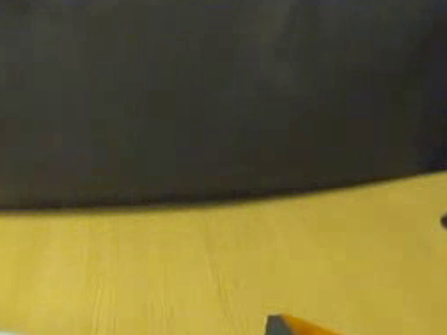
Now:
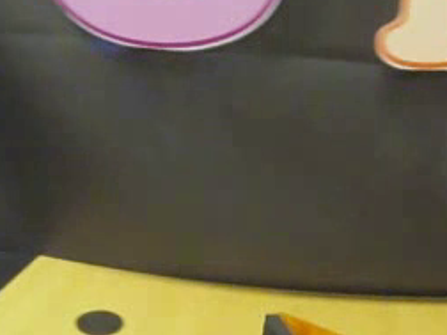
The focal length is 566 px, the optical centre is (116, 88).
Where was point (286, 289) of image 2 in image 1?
out of view
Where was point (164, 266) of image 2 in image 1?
out of view
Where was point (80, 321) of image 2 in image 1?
out of view
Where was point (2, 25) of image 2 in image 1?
out of view
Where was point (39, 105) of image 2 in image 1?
out of view
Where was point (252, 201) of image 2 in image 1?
out of view
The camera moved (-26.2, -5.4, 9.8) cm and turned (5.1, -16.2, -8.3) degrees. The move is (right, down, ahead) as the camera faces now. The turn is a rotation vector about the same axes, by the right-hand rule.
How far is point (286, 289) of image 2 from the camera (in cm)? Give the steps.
Match in image 1: out of view, so can't triangulate
Depth by eye ≈ 63.1 cm
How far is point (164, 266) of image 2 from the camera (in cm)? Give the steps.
Match in image 1: out of view, so can't triangulate
Depth by eye ≈ 67.2 cm
